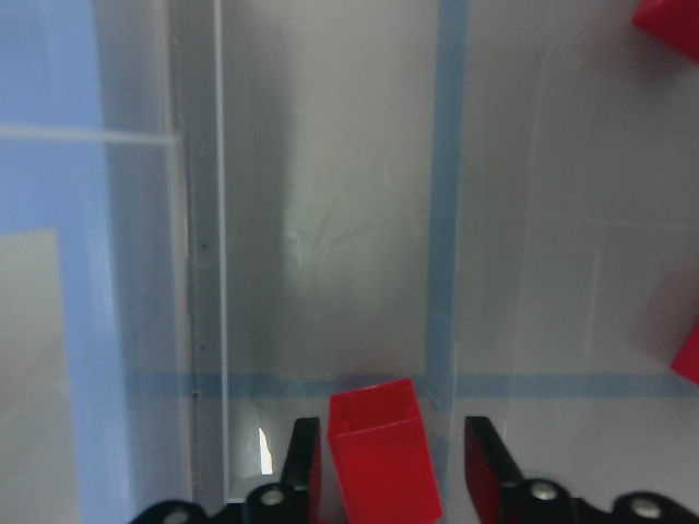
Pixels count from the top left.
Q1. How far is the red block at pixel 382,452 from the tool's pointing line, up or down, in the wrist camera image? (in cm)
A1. down: 0.4

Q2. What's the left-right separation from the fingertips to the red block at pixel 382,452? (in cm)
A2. left: 0.3

